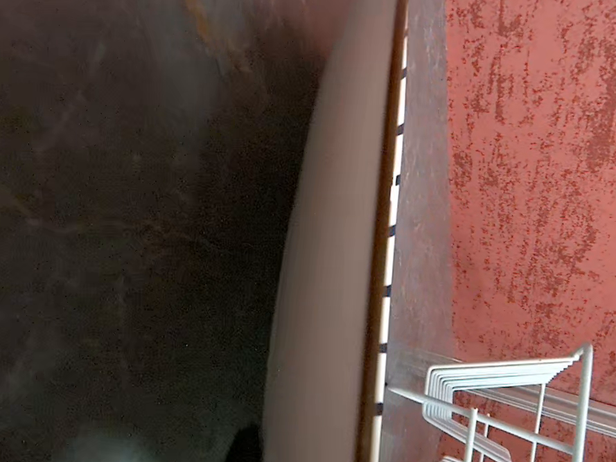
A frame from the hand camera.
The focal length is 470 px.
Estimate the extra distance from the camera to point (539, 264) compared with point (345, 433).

Approximately 19.1 inches.

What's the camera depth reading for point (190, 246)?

The camera is 4.4 inches from point (190, 246).

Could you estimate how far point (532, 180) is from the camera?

18.4 inches, roughly.

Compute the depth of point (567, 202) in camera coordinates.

Somewhere near 18.5 inches.

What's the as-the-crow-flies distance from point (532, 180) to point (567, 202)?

I get 1.6 inches.

